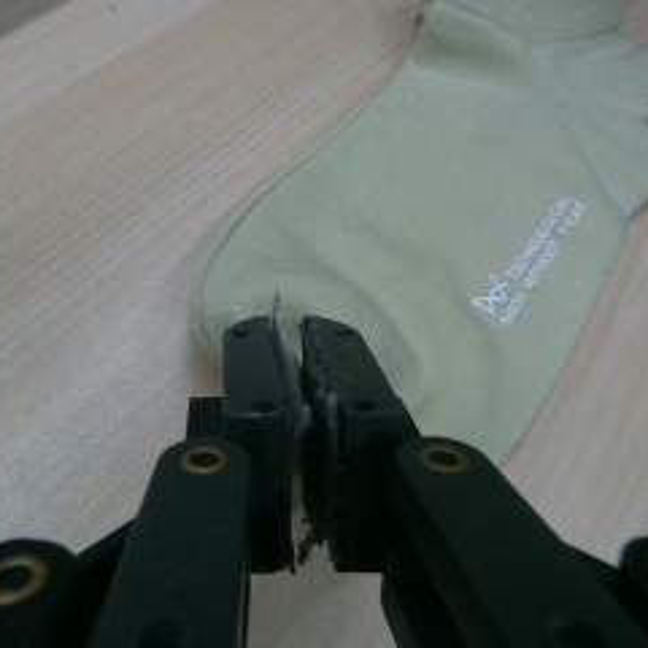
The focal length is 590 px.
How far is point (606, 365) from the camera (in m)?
0.14
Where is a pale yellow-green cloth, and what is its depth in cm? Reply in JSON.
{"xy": [436, 236], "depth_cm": 14.9}
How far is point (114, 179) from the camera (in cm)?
14.7
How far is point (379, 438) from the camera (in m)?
0.07
